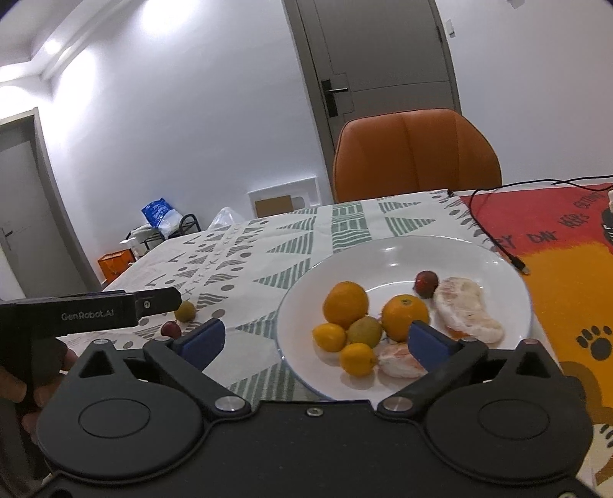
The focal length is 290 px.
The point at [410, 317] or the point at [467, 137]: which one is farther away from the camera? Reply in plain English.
Farther: the point at [467, 137]
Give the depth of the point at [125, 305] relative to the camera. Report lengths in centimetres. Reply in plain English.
Approximately 15.6 cm.
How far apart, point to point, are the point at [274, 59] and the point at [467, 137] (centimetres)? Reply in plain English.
Around 130.2 cm, point to point.
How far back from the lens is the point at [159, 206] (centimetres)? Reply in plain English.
185.1 cm or so.
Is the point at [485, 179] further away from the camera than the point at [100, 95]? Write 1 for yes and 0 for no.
0
